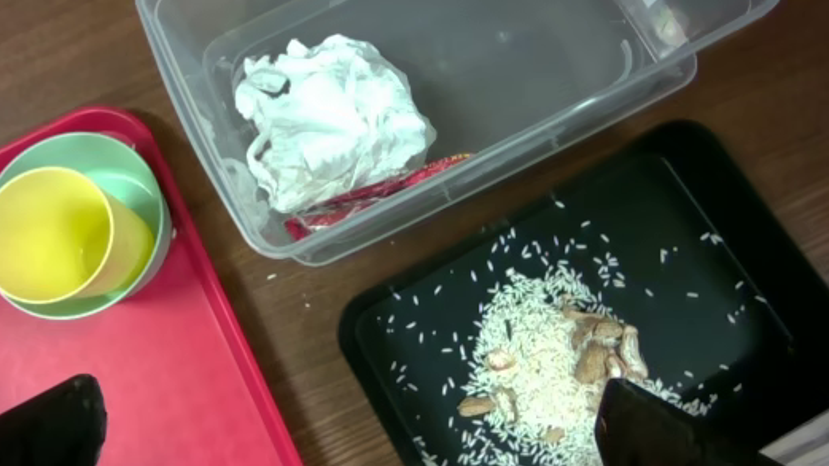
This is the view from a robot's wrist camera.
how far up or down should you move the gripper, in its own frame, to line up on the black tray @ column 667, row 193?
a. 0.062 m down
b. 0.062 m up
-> a
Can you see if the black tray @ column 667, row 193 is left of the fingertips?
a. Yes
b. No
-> b
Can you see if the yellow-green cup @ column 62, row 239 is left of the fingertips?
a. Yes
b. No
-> a
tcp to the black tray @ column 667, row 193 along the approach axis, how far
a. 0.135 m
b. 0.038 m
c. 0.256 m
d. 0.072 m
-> c
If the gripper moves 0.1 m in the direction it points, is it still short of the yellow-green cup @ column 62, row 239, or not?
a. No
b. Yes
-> b
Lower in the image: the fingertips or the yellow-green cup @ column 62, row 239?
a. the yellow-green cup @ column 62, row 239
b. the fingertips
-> b
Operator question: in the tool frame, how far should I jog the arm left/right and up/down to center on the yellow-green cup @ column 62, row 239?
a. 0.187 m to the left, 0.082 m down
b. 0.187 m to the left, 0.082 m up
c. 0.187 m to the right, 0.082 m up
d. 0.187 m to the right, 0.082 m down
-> a
